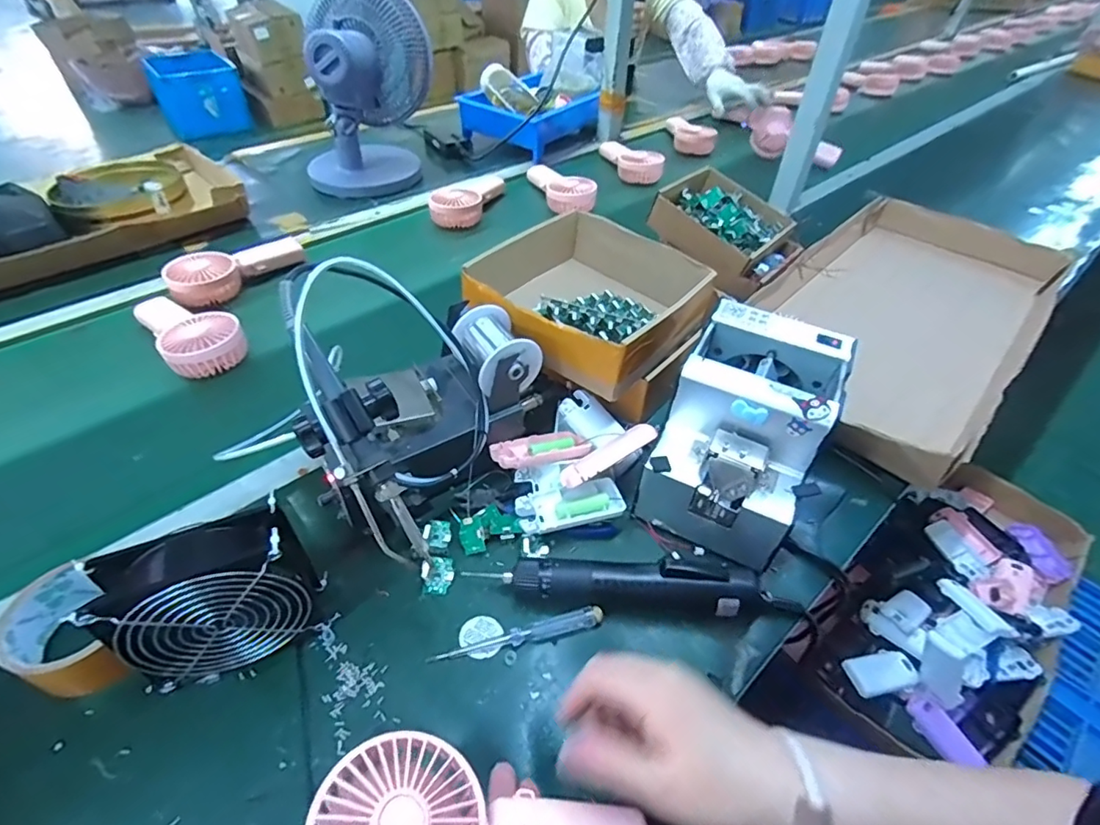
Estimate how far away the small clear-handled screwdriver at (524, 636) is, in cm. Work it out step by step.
Edge pixels: (428, 662), (602, 610)
Actual size across the line of sight ~ 14.4 cm
Apparent size = sqrt((602 - 428)**2 + (662 - 610)**2) = 182 px
Focal length ~ 550 px
Distance from the camera = focal length * actual size / apparent size = 550 * 14.4 / 182 = 43.5 cm
